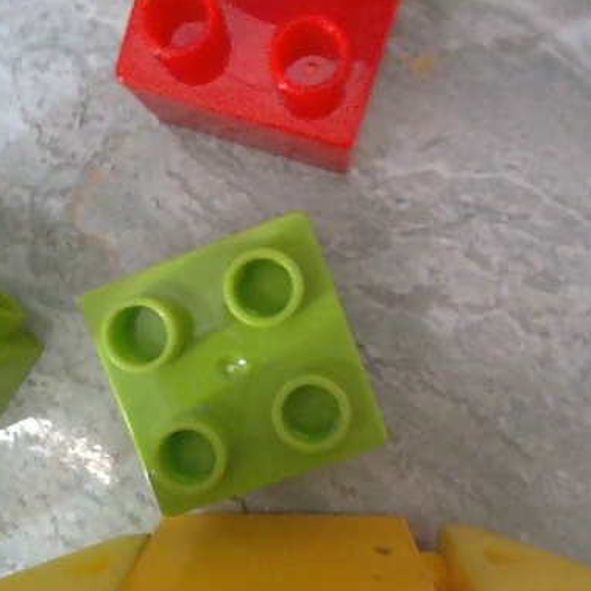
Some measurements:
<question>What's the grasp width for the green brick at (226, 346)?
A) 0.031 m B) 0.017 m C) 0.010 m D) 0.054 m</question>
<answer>A</answer>
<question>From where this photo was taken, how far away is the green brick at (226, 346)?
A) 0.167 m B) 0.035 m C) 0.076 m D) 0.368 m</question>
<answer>C</answer>
